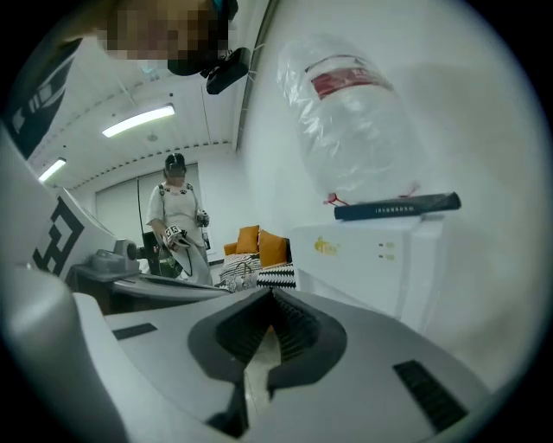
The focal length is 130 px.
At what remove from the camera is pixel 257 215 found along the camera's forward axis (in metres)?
2.13

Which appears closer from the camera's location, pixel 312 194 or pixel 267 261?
pixel 312 194

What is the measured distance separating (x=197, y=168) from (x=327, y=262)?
10.978 ft

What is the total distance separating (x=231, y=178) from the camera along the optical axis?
8.897ft

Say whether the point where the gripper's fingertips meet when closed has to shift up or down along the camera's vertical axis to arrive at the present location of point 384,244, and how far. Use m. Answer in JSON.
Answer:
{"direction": "up", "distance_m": 0.030}

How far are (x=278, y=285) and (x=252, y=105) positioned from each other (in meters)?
2.13

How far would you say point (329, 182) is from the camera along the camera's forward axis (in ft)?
0.75

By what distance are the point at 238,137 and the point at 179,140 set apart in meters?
1.26

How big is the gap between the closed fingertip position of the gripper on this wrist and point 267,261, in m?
1.01

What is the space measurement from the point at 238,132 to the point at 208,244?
2.42 metres

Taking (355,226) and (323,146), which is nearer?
(355,226)

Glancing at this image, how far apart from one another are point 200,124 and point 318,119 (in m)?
2.76

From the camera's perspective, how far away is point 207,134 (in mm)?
2218

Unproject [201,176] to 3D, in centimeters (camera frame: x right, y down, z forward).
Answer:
(-164.9, -103.3, 257.4)

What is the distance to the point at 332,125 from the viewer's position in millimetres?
182

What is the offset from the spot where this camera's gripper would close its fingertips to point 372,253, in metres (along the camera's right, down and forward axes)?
(0.119, -0.017, 0.022)

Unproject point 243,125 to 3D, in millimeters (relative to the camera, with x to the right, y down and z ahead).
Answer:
(-619, -1818, 2085)

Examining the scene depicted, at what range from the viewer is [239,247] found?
1.98m

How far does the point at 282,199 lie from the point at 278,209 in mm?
159

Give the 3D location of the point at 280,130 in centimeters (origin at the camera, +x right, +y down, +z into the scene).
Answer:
(3.4, -75.2, 93.1)

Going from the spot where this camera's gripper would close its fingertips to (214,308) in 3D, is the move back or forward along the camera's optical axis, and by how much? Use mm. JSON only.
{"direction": "back", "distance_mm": 41}

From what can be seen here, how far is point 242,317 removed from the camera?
2.69 inches

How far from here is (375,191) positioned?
173mm

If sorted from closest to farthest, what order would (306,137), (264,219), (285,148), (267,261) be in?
(306,137)
(285,148)
(267,261)
(264,219)

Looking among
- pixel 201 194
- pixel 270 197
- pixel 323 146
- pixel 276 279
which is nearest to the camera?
pixel 323 146

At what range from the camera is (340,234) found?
172mm

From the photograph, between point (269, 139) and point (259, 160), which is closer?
point (269, 139)
